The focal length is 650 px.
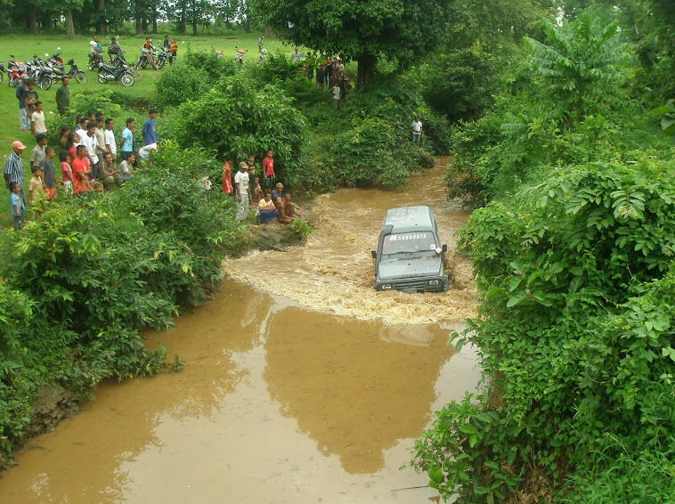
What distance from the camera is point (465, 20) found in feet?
89.2

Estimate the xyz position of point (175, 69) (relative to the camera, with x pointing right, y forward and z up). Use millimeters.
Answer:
(-5840, 23531, 6580)

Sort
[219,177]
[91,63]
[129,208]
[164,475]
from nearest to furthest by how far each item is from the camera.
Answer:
[164,475] → [129,208] → [219,177] → [91,63]

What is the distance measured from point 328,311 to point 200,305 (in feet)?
8.50

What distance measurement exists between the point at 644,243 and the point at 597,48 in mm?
7517

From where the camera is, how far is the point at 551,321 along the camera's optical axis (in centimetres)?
640

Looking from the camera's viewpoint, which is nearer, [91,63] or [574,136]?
[574,136]

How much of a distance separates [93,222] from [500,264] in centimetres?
656

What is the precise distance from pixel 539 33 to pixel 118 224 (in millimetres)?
27464

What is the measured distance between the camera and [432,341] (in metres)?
11.3

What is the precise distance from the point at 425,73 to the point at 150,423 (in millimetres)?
24058

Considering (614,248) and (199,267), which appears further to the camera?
(199,267)

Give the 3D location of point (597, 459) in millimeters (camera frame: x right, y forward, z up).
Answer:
(2303, 5777, -1837)

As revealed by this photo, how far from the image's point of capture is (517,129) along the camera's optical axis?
13.6 metres

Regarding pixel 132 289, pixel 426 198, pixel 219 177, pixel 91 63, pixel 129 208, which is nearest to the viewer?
pixel 132 289

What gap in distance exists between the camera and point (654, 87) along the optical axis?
44.5 feet

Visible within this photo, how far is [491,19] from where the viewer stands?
3172 centimetres

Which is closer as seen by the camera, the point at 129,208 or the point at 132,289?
the point at 132,289

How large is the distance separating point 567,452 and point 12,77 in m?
22.5

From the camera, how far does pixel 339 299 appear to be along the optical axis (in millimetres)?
13016

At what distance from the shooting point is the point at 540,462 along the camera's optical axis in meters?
6.20

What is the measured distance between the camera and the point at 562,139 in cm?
1172

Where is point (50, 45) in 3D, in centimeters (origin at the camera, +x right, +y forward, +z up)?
(-1477, 3350, 1060)
